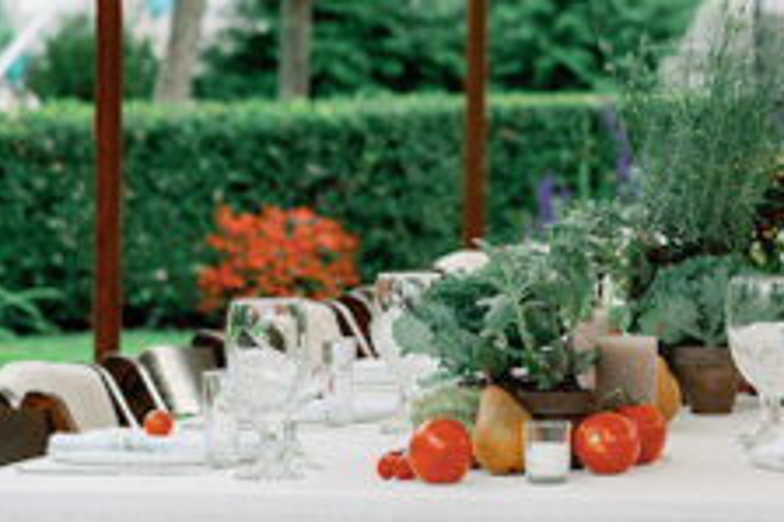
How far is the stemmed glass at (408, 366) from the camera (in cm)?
364.1
